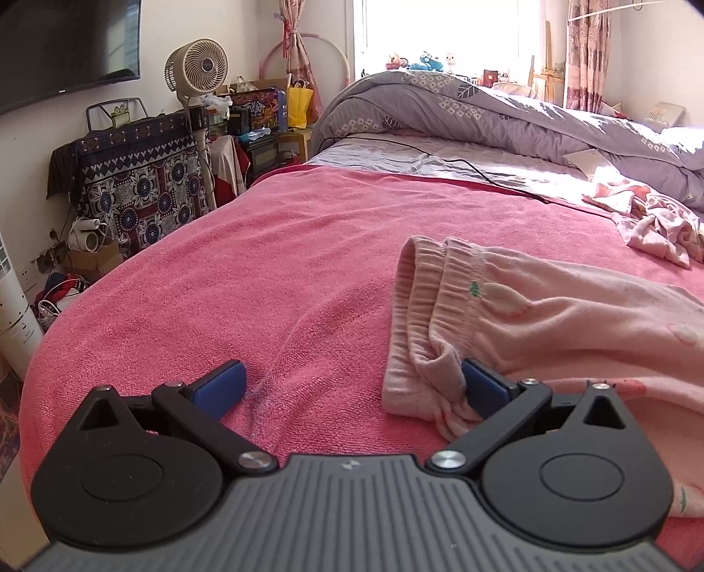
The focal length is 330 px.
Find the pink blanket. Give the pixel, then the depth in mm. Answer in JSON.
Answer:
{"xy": [263, 273], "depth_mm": 229}

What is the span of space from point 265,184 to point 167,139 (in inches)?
41.50

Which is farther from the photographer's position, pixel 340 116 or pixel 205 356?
pixel 340 116

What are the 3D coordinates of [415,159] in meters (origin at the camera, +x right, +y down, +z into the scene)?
(0.132, -0.273, 0.667)

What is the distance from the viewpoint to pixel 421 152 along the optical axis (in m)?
0.769

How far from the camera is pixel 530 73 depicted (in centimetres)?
183.2

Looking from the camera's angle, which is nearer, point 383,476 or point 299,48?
point 383,476

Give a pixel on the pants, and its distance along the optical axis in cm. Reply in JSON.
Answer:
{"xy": [505, 317], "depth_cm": 15.0}

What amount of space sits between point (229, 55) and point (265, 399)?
2453mm

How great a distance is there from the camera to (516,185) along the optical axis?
0.550 meters

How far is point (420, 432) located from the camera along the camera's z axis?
13.1cm

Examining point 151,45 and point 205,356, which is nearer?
point 205,356

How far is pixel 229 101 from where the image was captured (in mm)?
1517

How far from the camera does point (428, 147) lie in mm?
825

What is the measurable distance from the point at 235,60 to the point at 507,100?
76.37 inches

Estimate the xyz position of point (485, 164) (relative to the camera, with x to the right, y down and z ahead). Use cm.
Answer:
(31.3, -28.9, 70.2)

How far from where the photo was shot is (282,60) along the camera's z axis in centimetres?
207.6

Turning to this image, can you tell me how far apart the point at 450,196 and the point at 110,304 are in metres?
0.414

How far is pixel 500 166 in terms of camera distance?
2.285 ft
